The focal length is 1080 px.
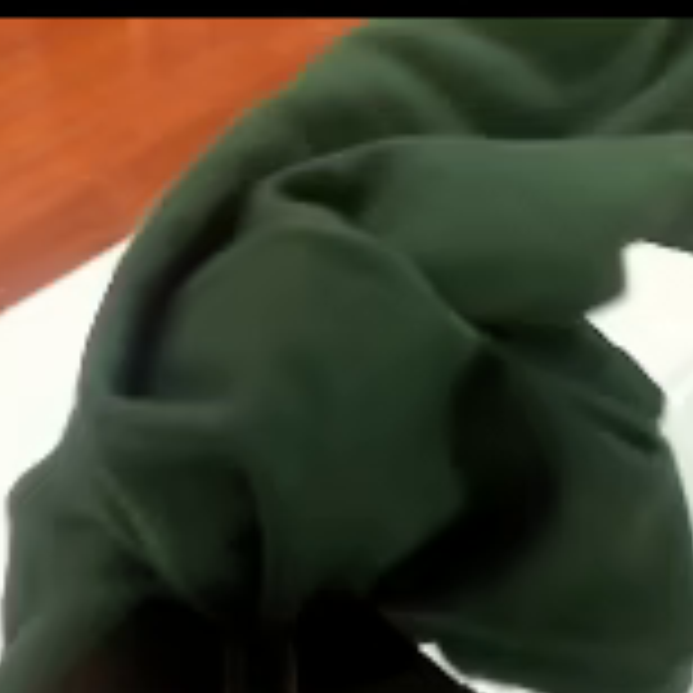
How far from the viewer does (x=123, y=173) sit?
0.881 meters

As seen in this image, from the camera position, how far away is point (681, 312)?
2.897 feet

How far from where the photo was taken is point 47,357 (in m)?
0.784

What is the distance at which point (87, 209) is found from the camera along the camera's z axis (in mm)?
857

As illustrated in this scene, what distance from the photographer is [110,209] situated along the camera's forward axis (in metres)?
0.859

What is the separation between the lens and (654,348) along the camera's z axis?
0.858 m

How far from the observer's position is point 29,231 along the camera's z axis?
0.837 metres
